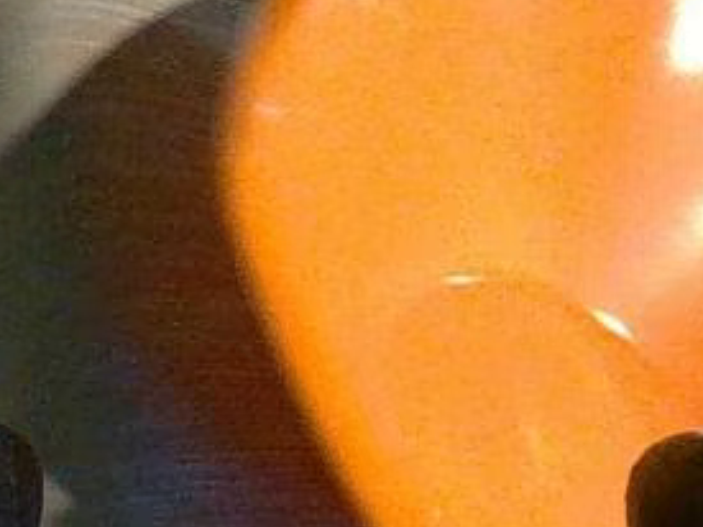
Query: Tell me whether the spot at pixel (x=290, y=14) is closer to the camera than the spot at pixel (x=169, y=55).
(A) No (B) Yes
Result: B
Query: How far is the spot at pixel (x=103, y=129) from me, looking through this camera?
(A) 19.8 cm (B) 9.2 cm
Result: A
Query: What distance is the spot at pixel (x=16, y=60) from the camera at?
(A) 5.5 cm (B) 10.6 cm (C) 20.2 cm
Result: C
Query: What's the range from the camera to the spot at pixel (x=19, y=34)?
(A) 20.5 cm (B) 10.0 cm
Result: A
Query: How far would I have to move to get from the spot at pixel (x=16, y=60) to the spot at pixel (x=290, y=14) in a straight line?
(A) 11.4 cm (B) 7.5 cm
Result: B
